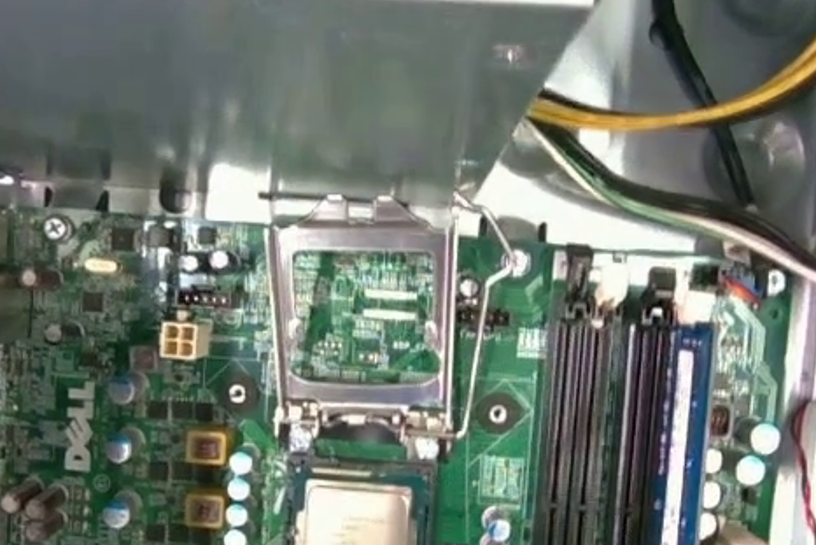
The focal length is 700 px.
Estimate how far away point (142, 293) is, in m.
0.201
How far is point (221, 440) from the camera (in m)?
0.193
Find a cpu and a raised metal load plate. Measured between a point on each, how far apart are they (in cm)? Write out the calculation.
Cpu: at (356, 530), depth ≈ 19.6 cm
Raised metal load plate: at (363, 316), depth ≈ 19.9 cm
Difference in the image plane ≈ 6.0 cm
Depth difference = 19.9 − 19.6 = 0.3 cm
Distance = √(difference in the image plane² + depth difference²) = √(6.0² + 0.3²) = 6.0 cm
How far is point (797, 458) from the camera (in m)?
0.204
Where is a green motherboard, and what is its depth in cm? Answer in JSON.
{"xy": [102, 412], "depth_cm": 20.2}
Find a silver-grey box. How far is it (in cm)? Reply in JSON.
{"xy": [186, 79], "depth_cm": 8.7}
